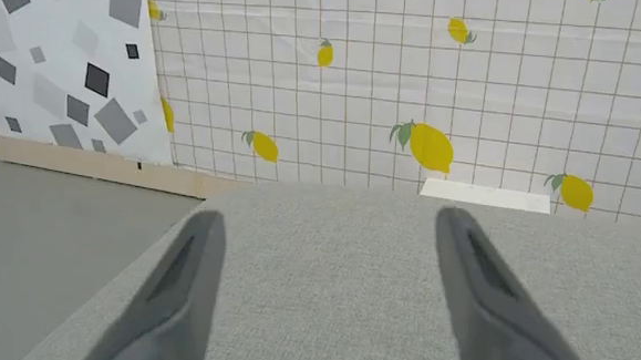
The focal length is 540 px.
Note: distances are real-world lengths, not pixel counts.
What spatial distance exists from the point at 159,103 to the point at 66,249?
0.359m

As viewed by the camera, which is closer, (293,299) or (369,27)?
(293,299)

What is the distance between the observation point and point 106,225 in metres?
1.155

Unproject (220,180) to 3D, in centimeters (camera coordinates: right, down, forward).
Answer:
(-21.9, -0.2, 118.4)

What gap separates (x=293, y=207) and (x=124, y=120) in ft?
2.813

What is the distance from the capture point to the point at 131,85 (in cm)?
116.3

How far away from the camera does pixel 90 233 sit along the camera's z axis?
113.2 cm

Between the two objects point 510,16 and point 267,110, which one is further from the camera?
point 267,110

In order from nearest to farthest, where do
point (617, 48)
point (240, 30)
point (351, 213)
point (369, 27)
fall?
point (351, 213) < point (617, 48) < point (369, 27) < point (240, 30)

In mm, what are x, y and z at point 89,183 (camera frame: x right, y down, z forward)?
(-580, 7, 1339)

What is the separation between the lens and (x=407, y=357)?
302 mm

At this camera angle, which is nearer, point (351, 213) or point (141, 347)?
point (141, 347)

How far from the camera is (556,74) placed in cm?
87.5

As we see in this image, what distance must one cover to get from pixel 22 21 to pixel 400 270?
1.160 m

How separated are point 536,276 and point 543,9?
2.006 ft

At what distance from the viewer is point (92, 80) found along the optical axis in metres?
1.191

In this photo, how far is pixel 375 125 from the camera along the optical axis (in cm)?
101.4

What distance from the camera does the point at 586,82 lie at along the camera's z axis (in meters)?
0.865

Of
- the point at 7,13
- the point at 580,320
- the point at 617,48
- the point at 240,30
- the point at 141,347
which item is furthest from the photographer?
the point at 7,13

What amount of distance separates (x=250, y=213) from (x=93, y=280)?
0.634 meters

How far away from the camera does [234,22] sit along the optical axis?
101.9 cm

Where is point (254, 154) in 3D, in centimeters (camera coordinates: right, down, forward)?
(-14.0, -5.5, 113.4)
